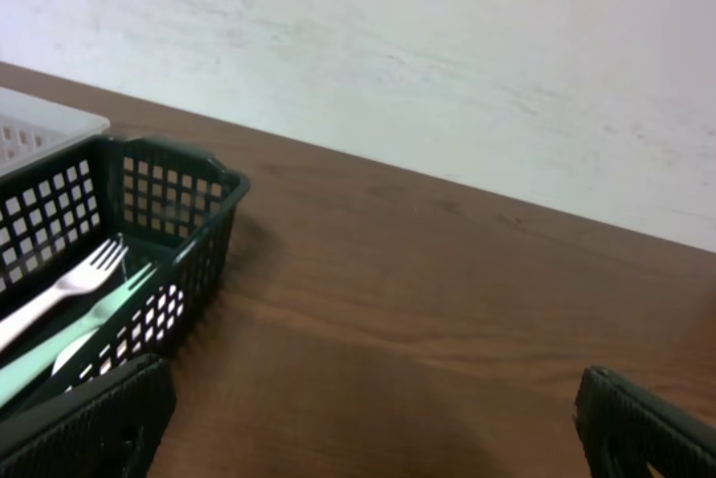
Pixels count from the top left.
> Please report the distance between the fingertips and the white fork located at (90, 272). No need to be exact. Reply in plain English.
The gap between the jaw tips and the white fork located at (90, 272) is about 30 cm.
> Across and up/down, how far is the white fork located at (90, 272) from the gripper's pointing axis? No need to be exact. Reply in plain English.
Aligning the claw with the white fork located at (90, 272) in the tool frame takes 21 cm to the left and 8 cm down.
